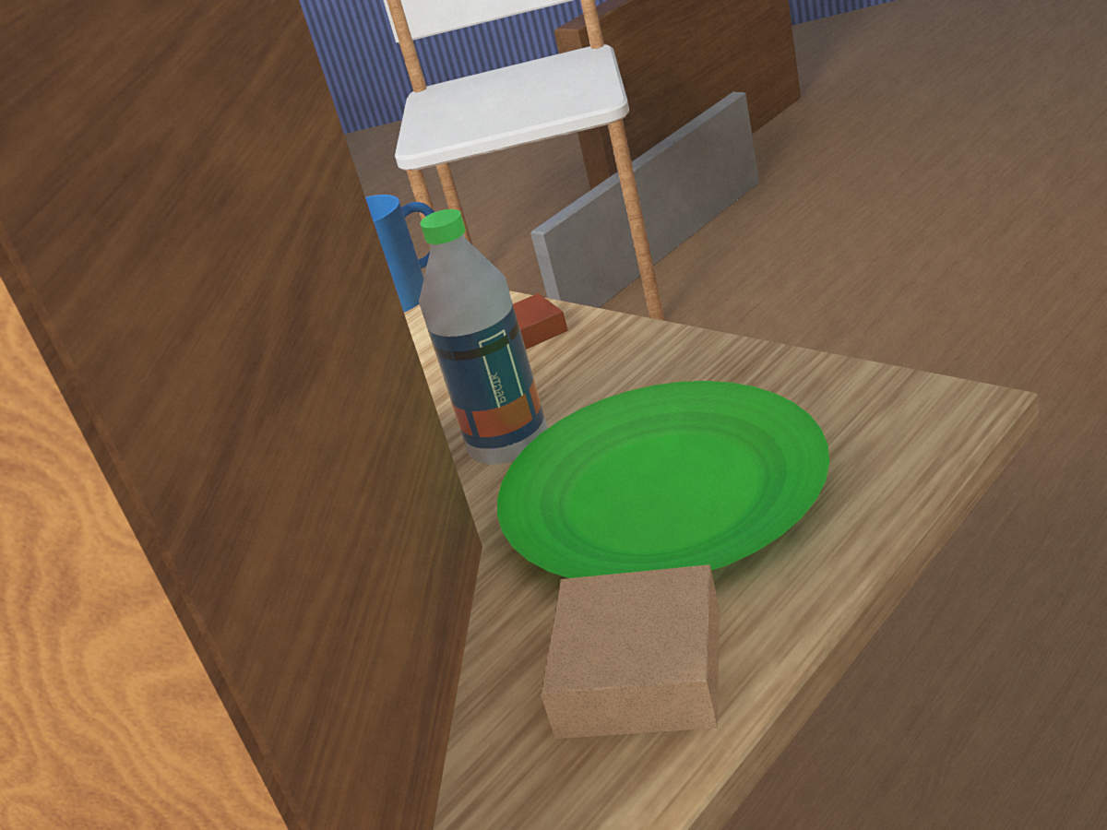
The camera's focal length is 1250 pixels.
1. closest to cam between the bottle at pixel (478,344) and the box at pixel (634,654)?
The box
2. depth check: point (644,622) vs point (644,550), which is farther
Point (644,550)
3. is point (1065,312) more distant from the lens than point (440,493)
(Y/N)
Y
